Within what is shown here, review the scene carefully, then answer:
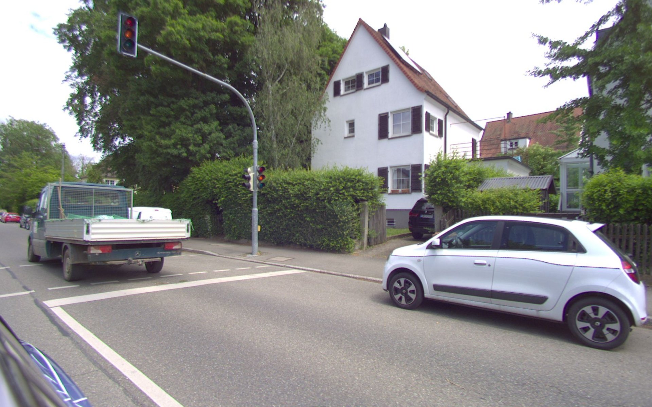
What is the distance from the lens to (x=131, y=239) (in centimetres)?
589

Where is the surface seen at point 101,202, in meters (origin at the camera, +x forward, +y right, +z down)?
(8.65, -5.60, 0.01)

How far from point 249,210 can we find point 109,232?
9.28 m

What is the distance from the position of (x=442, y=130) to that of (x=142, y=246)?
1632cm

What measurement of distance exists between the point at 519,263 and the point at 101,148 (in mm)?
29425

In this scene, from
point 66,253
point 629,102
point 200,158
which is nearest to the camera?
point 66,253

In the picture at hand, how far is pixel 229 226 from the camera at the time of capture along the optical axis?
16020 millimetres

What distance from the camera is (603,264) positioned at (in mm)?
3986

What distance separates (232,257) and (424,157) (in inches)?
401

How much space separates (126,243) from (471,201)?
28.8 feet

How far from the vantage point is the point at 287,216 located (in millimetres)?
13090

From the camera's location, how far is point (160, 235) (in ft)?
20.4

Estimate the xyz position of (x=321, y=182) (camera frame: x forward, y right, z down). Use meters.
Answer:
(12.07, 0.02, -0.68)

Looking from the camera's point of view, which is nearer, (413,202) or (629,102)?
(629,102)

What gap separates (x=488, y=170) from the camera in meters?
11.5

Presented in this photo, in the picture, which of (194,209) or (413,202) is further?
(194,209)

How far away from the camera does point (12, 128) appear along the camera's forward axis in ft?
251

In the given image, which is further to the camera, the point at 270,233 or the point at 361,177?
the point at 270,233

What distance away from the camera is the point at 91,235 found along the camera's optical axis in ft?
19.3

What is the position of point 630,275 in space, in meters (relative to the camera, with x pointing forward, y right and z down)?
(3.86, 3.53, 0.82)

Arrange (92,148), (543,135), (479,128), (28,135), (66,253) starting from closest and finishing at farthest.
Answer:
(66,253) < (479,128) < (92,148) < (543,135) < (28,135)

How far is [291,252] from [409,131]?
29.1 ft

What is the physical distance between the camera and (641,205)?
23.1 feet
